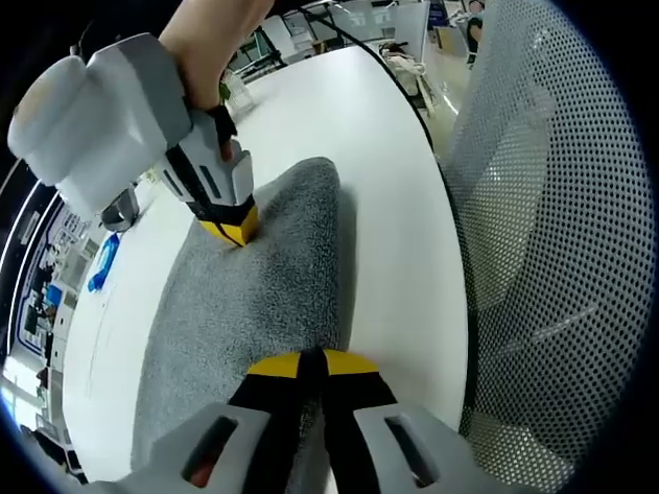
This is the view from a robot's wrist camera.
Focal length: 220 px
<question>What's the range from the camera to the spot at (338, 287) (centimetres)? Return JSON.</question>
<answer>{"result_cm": 13.6}</answer>
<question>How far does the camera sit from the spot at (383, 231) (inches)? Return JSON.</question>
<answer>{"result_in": 6.3}</answer>
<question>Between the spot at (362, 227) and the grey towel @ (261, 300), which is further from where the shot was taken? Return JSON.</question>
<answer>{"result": "spot at (362, 227)"}</answer>
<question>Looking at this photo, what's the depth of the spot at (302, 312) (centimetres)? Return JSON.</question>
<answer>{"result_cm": 12.1}</answer>
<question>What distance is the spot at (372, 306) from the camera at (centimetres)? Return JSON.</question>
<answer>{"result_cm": 13.2}</answer>
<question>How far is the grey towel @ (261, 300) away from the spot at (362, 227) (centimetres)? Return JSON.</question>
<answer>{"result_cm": 9.2}</answer>
